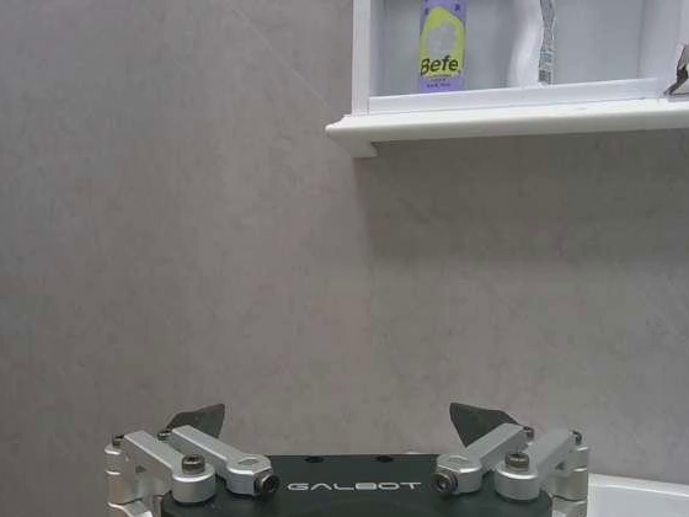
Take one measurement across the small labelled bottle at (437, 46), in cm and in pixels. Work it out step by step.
Actual span ≈ 4.3 cm
Edges: (420, 46), (464, 46)
Span in pixels = 464 - 420 = 44 px
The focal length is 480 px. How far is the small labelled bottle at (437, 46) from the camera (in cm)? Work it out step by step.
Distance from the camera = focal length * actual span / span in pixels = 480 * 4.3 / 44 = 46.9 cm
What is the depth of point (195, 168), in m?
0.65
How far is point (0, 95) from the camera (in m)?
0.73
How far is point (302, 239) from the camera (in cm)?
62.2
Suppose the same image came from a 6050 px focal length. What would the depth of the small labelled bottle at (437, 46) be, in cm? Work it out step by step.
Distance from the camera = focal length * actual span / span in pixels = 6050 * 4.3 / 44 = 591.2 cm
